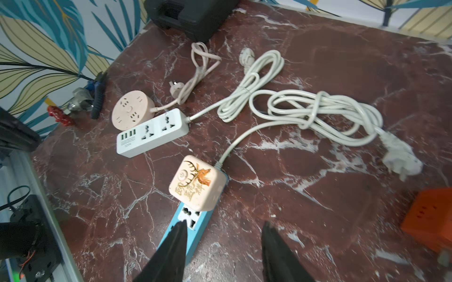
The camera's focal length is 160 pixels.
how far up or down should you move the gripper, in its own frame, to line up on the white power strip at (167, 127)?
0.040 meters down.
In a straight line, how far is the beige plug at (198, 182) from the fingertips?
Around 0.120 meters.
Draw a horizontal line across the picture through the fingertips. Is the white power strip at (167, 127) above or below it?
Above.
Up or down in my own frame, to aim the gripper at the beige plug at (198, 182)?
Down.
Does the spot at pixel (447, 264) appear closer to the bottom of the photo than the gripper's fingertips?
Yes.
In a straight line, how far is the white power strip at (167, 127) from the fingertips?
Around 0.271 meters.
